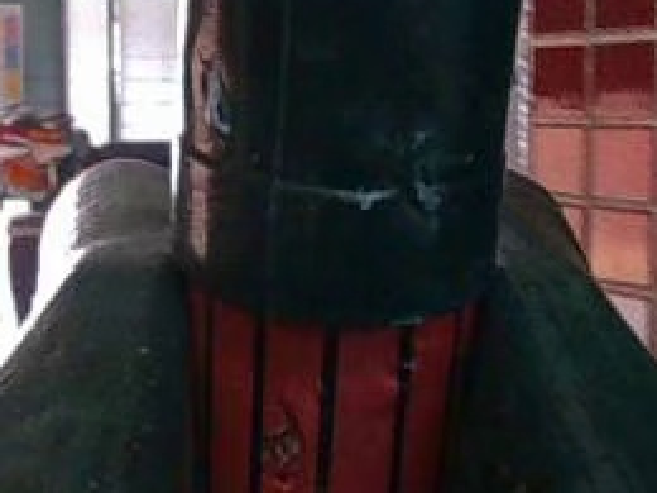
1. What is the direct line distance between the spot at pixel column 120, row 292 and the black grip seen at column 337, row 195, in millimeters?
approx. 16 mm
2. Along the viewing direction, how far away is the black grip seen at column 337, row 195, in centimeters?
approx. 6.4 cm
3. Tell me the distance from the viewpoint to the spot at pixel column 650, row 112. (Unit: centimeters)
approx. 59.3 cm
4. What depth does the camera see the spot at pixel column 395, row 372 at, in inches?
approx. 2.7 in
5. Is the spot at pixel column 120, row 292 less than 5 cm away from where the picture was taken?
no
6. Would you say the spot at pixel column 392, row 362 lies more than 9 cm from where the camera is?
no
